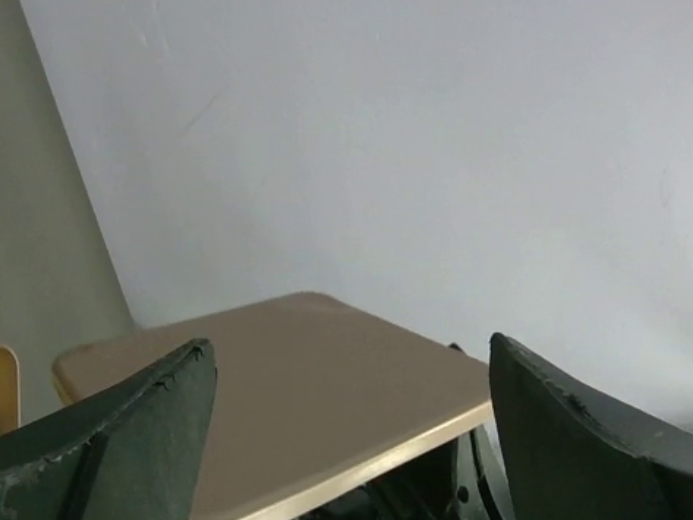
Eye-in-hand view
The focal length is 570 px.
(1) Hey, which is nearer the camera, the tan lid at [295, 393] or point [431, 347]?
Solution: The tan lid at [295, 393]
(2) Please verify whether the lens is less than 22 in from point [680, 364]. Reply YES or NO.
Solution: NO
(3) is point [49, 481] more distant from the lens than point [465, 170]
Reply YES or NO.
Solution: NO
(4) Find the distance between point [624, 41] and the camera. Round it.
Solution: About 26 in
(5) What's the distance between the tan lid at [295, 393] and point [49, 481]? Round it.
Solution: About 8 in
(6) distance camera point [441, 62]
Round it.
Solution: About 27 in
